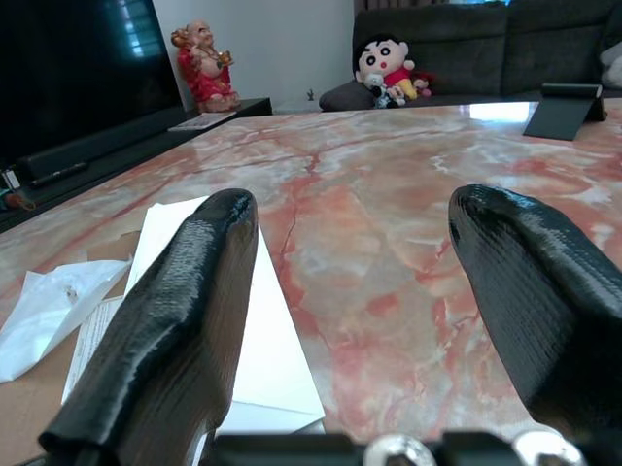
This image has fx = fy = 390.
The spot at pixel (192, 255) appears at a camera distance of 0.065m.
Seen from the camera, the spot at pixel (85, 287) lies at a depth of 0.307m.
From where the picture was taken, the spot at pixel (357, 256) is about 0.331m away.
